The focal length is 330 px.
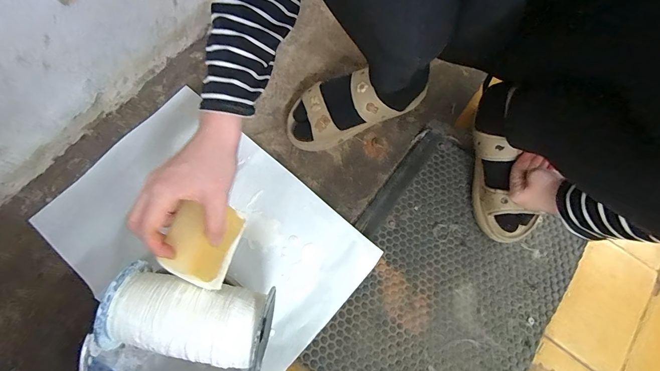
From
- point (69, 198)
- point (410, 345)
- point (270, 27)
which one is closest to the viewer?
point (270, 27)

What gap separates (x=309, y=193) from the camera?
538 millimetres

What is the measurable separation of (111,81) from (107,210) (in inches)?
8.23

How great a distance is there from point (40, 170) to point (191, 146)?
0.378 meters

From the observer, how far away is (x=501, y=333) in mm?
482

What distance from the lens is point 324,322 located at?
464 mm

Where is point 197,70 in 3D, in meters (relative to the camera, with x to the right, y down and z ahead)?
(-0.246, -0.213, 0.615)

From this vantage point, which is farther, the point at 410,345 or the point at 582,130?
the point at 410,345

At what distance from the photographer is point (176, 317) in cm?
34.9

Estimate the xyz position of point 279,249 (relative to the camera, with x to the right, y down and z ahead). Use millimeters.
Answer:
(-78, 98, 510)

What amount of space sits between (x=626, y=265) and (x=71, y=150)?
919 mm

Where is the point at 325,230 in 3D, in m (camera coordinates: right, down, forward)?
(-0.007, 0.071, 0.519)

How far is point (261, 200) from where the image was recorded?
0.537m

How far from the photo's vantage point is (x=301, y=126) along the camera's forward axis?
550mm

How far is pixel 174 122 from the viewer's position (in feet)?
1.882

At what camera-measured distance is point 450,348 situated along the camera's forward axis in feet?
1.546

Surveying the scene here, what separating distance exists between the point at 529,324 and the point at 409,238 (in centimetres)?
21.0

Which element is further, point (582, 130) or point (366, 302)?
point (366, 302)

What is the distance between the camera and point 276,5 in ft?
1.202

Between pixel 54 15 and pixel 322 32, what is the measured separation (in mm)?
427

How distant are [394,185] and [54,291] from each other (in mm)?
531

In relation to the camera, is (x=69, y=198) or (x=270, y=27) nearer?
(x=270, y=27)

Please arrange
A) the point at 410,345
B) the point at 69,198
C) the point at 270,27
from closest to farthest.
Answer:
the point at 270,27, the point at 410,345, the point at 69,198
